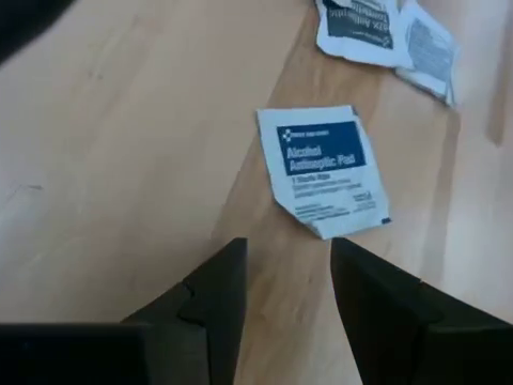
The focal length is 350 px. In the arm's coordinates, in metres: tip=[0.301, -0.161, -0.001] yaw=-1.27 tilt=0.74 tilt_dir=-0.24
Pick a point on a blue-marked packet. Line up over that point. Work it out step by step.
Blue-marked packet: at (325, 178)
Spot straight below the gripper: (278, 258)
Gap right in the picture ≈ 0.019 m
Gap up in the picture ≈ 0.031 m
Picture right, in the arm's axes = (cos(yaw), sin(yaw)) = (cos(-1.27), sin(-1.27)) = (0.296, -0.955)
Picture up, in the arm's axes = (-sin(yaw), cos(yaw)) = (0.955, 0.296)
Move = gap right × picture right + gap up × picture up = 0.019 × (0.296, -0.955) + 0.031 × (0.955, 0.296) = (0.035, -0.009) m
New position = tip + move = (0.301, -0.161) + (0.035, -0.009) = (0.336, -0.170) m
Length of the move = √(0.035² + (-0.009)²) = 0.036 m
Already lined up (within 0.02 m)? 0.036 ≥ 0.02, so no
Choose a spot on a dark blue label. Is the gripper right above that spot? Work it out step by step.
Dark blue label: at (320, 145)
Spot straight below the gripper: (278, 258)
Gap right in the picture ≈ 0.018 m
Gap up in the picture ≈ 0.044 m
Picture right, in the arm's axes = (cos(yaw), sin(yaw)) = (cos(-1.27), sin(-1.27)) = (0.296, -0.955)
Picture up, in the arm's axes = (-sin(yaw), cos(yaw)) = (0.955, 0.296)
Move = gap right × picture right + gap up × picture up = 0.018 × (0.296, -0.955) + 0.044 × (0.955, 0.296) = (0.047, -0.004) m
New position = tip + move = (0.301, -0.161) + (0.047, -0.004) = (0.348, -0.165) m
Length of the move = √(0.047² + (-0.004)²) = 0.047 m
Lined up (within 0.02 m)? 0.047 ≥ 0.02, so no
